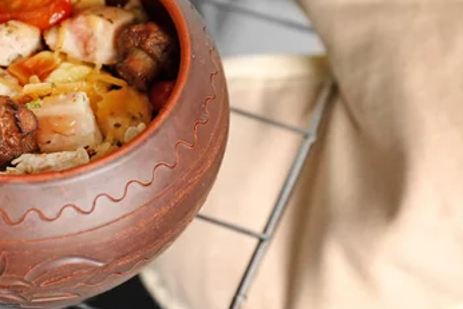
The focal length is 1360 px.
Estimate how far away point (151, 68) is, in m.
0.481
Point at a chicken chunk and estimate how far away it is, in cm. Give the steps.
Pixel: (90, 34)
Edge pixels: (48, 46), (134, 20)
Size in pixels = sqrt((134 - 48)^2 + (46 - 20)^2) = 90 px
Real size: about 3.2 cm
Distance = focal length * real size / size in pixels = 1360 * 3.2 / 90 = 48.4 cm
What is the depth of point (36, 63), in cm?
48.9
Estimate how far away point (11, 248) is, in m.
0.437
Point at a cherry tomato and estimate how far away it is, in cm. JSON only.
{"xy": [27, 2], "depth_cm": 50.1}
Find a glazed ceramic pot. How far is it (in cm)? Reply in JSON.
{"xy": [32, 209], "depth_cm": 43.3}
